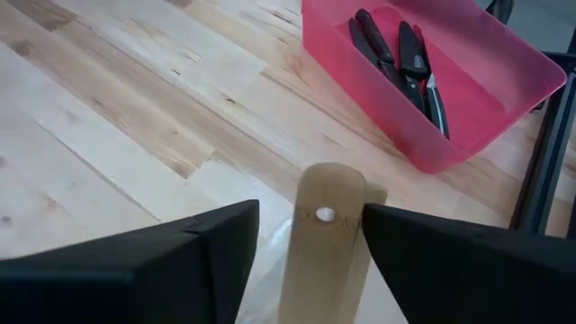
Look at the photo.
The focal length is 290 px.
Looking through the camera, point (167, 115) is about 0.320 m away.
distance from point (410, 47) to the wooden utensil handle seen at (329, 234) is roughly 0.359 m
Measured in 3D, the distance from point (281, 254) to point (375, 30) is 0.309 m.
